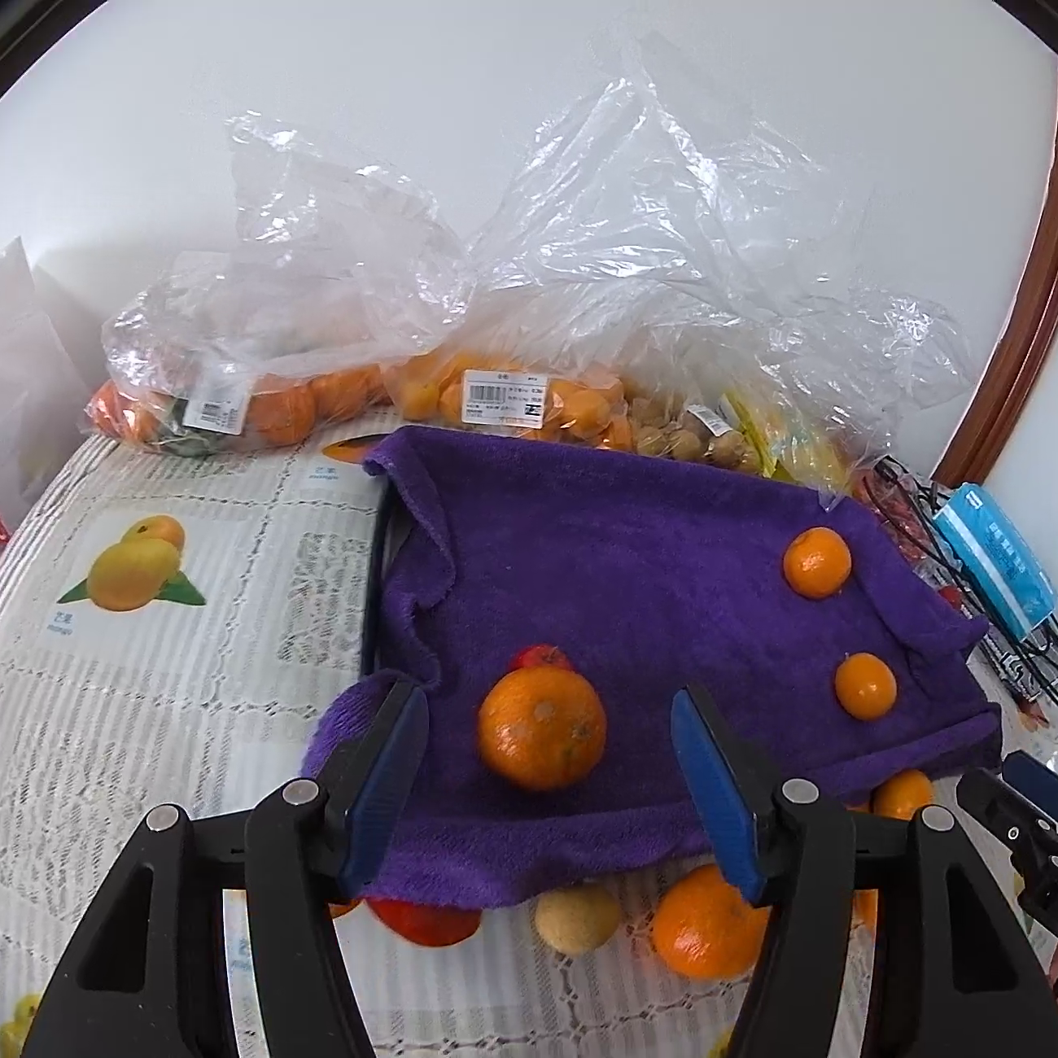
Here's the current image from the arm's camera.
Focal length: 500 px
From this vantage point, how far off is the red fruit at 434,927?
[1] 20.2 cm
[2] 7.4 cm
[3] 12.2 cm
3
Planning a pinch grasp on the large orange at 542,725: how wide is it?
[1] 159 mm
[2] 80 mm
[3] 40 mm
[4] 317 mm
3
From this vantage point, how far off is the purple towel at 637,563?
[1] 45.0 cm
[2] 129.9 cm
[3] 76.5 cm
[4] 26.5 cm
4
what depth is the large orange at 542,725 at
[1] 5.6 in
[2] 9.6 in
1
